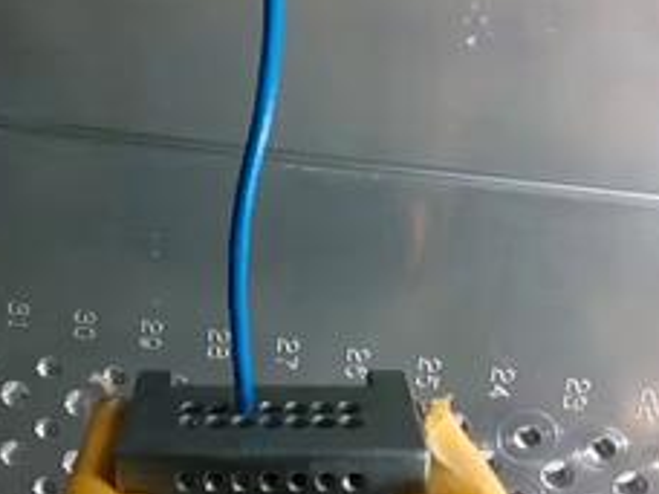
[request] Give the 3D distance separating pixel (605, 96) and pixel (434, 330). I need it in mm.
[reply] 73 millimetres
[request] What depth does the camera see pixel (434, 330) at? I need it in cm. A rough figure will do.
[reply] 24 centimetres
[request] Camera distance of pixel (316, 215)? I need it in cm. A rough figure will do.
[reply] 24 centimetres
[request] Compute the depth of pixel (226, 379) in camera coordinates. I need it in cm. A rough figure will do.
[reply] 25 centimetres
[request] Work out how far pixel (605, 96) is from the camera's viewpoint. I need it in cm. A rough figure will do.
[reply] 23 centimetres
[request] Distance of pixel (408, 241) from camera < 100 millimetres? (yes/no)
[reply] no
